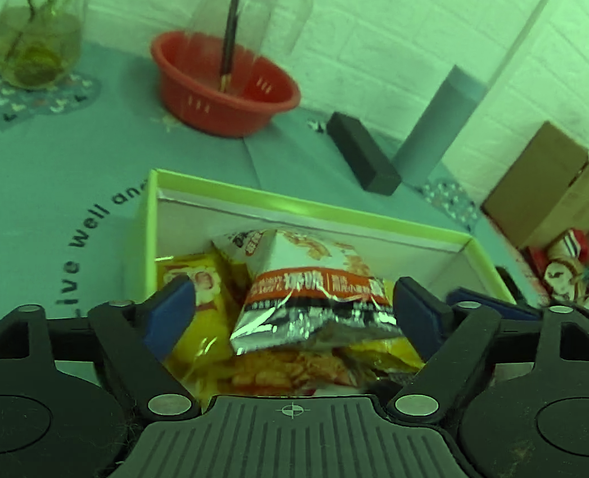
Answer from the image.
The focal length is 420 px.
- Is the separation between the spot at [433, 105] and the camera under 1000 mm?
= Yes
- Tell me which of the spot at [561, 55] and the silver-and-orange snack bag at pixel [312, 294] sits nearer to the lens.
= silver-and-orange snack bag at pixel [312, 294]
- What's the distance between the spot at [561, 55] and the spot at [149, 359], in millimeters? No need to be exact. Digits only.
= 877
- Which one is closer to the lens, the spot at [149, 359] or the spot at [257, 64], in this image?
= spot at [149, 359]
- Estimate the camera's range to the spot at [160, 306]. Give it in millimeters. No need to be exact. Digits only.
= 112
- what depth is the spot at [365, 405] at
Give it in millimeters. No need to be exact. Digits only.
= 65
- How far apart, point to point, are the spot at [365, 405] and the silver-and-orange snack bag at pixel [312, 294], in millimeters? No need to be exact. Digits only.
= 142
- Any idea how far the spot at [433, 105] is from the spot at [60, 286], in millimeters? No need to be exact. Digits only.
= 501
